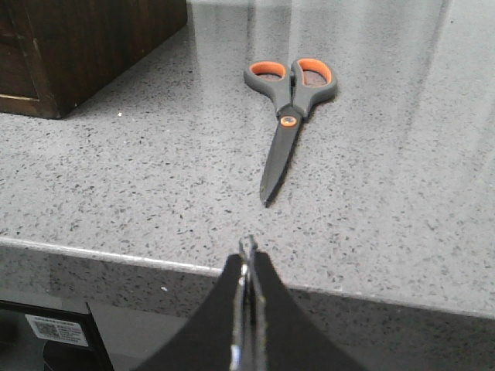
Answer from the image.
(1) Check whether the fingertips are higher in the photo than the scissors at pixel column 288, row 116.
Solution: no
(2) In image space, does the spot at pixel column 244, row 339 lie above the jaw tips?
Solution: no
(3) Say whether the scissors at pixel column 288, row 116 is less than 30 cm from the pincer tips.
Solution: yes
